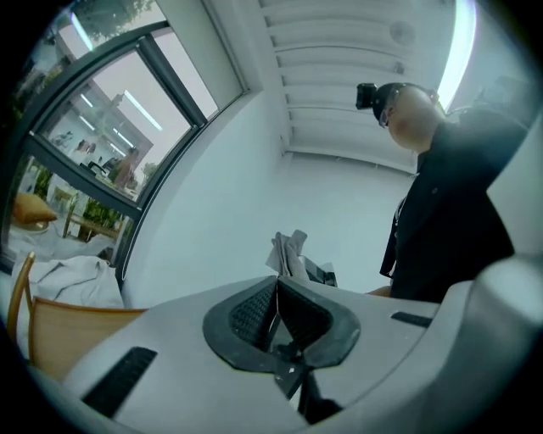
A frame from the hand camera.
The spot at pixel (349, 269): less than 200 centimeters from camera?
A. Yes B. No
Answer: A
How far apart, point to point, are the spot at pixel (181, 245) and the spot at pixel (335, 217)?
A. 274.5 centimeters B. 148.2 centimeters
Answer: B
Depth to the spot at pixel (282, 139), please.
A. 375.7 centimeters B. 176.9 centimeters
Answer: B
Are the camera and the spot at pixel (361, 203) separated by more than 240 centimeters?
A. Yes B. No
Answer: B
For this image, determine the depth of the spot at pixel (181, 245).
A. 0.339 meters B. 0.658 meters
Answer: B
